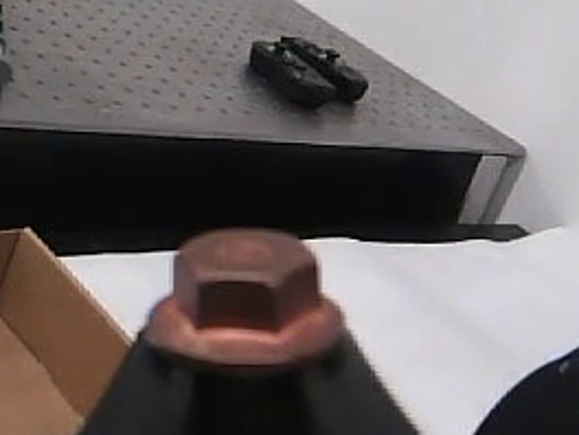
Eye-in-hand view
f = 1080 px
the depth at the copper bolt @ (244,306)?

Approx. 10.2cm.

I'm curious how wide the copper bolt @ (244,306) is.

Approx. 1.6cm.

